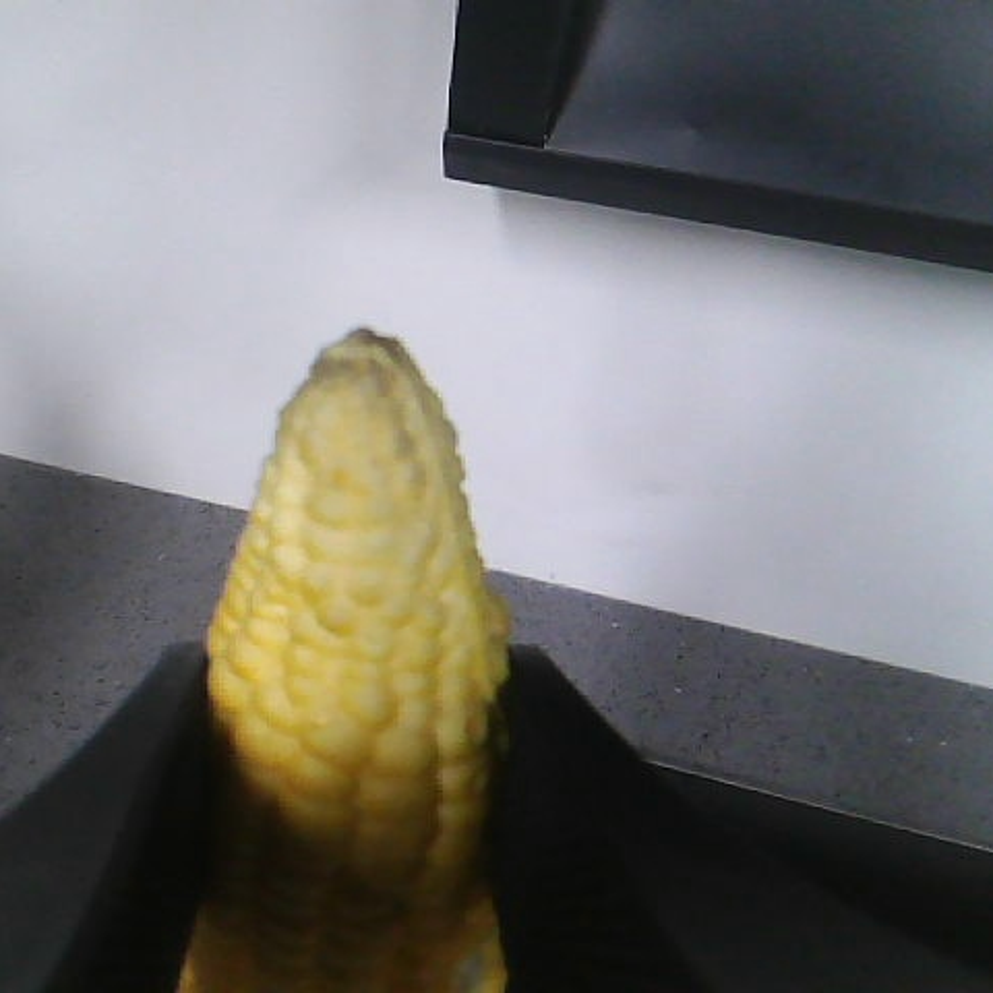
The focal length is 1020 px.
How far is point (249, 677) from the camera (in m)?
0.10
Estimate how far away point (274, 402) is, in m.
0.59
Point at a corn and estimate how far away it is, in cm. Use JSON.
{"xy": [356, 636], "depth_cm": 9.5}
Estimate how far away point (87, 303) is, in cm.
58.1
